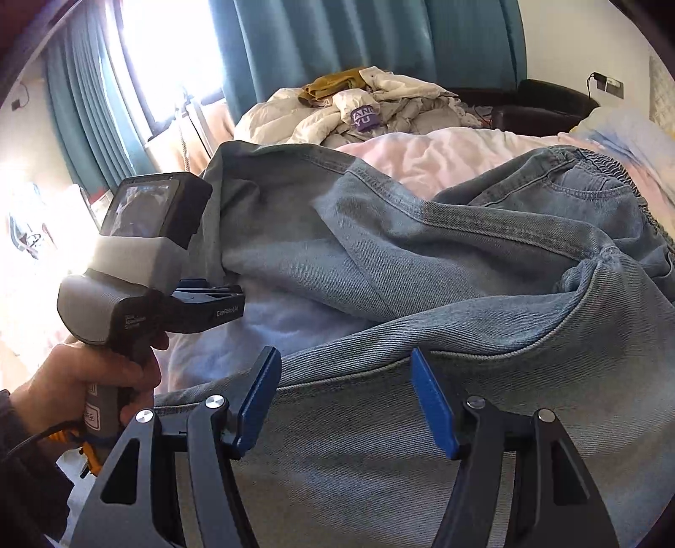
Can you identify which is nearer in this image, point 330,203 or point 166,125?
point 330,203

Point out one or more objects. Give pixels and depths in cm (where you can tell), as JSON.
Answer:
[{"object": "elastic waistband", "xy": [603, 169]}, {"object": "jeans", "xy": [464, 261], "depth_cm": 16.3}, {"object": "black seat", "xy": [548, 101]}]

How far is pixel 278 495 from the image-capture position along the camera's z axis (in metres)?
0.110

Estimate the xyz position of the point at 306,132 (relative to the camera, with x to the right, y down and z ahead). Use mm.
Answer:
(-126, -517, 770)

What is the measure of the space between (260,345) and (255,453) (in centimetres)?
8.9

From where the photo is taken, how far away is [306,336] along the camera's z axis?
0.635ft

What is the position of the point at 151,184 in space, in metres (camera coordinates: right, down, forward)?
(-0.130, -0.067, 0.130)

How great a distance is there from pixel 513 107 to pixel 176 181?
96.5 centimetres

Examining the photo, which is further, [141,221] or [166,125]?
[166,125]

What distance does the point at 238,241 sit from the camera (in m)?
0.270

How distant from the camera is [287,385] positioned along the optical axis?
0.130m

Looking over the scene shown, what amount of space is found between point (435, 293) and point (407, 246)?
4.9 centimetres

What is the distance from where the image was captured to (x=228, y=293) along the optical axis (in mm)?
185

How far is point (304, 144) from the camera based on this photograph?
276 mm

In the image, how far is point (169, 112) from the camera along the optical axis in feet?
3.540

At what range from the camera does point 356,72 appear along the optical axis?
762 mm

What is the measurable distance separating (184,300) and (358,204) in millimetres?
158

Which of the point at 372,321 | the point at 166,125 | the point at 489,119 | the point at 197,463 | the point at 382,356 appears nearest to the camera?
the point at 197,463
